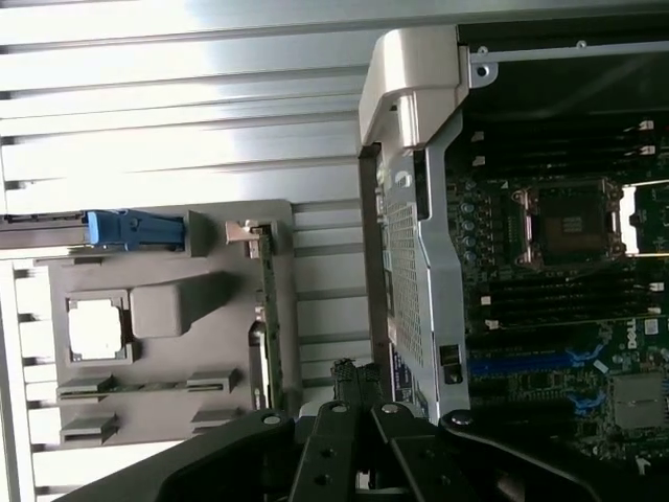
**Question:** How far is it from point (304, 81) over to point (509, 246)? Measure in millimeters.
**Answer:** 231 mm

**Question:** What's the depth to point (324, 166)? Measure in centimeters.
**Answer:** 36.7 cm

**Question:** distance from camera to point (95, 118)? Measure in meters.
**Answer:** 0.367 m

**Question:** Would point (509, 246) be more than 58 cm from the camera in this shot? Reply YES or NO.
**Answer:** NO

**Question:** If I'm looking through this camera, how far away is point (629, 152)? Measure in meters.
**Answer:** 0.349 m

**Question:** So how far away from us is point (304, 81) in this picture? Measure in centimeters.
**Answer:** 36.5 cm

